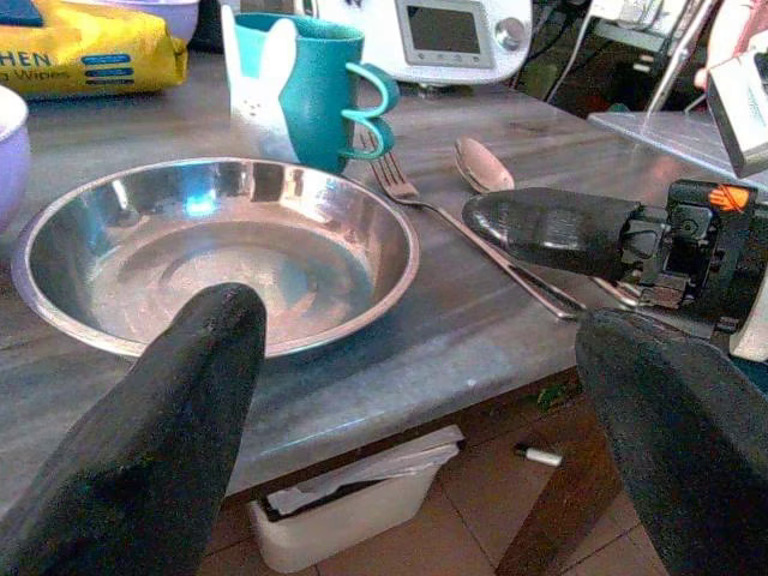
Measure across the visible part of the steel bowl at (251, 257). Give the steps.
Real size ≈ 15.4 cm
Edge pixels: (13, 255), (418, 259)
Size in the image = √((418 − 13)² + (259 − 255)²) = 405 px
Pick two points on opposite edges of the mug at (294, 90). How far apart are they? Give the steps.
Real size ≈ 9.2 cm
Edge pixels: (229, 81), (395, 105)
Size in the image = √((395 − 229)² + (105 − 81)²) = 168 px
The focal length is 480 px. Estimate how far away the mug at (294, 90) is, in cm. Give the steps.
Distance = focal length × real size / size in the image = 480 × 9.2 / 168 = 26.3 cm
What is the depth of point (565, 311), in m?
0.240
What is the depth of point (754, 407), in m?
0.063
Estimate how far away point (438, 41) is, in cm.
54.2
